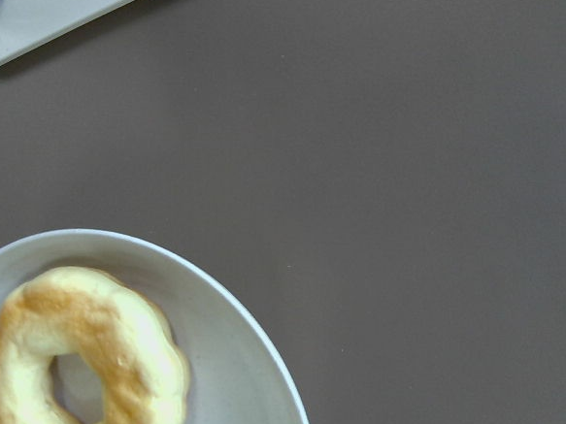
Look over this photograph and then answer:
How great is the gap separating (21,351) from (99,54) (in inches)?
9.47

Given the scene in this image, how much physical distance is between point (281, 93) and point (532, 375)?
0.762ft

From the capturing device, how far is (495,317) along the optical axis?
26.8 cm

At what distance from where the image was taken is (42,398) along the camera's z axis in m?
0.207

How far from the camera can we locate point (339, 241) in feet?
0.969

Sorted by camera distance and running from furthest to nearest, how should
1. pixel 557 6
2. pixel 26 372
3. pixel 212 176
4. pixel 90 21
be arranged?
1. pixel 90 21
2. pixel 212 176
3. pixel 557 6
4. pixel 26 372

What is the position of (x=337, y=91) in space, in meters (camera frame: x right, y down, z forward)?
(0.036, -0.079, 0.296)

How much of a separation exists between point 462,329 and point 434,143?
11.4 cm

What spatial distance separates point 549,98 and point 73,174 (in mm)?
338

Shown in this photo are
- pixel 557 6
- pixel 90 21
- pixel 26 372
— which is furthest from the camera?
pixel 90 21

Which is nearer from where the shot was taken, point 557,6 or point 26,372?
point 26,372

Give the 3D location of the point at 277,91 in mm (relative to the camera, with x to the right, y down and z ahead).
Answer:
(-4, -83, 308)

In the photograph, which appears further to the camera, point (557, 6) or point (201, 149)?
point (201, 149)

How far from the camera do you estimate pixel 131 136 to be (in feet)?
1.121

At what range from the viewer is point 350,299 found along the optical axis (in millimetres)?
293

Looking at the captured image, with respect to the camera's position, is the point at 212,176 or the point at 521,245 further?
the point at 212,176

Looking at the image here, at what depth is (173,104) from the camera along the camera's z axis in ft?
1.087

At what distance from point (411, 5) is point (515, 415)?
255 millimetres

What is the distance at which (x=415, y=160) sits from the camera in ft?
0.924

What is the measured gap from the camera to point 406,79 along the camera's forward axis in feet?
0.929

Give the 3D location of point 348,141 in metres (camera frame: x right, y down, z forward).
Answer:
(0.042, -0.046, 0.294)

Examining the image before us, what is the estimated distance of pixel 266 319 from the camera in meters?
0.310
